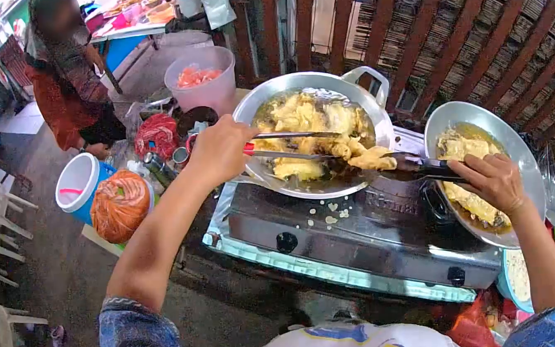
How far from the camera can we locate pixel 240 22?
113.9cm

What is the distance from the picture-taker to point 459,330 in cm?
49.3

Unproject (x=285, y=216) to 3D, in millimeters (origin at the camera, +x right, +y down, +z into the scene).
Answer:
(17, 89, 529)

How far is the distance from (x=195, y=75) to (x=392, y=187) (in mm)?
984

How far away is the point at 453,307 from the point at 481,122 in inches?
21.36

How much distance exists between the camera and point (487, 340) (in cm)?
42.0

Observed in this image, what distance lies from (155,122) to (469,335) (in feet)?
4.592

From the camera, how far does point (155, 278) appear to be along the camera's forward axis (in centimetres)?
25.1

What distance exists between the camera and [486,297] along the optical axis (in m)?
0.466

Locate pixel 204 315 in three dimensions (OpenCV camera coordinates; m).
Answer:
(-0.394, 0.706, 1.124)

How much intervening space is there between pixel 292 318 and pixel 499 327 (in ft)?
3.069

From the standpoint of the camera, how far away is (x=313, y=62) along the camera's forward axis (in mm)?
1295

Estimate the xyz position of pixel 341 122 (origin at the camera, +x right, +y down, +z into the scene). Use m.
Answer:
(0.136, -0.112, 0.540)

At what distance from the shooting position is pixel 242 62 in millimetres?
1329

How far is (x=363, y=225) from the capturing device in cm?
50.2

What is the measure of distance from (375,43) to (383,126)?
2.719 ft

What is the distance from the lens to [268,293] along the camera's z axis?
116.3 centimetres
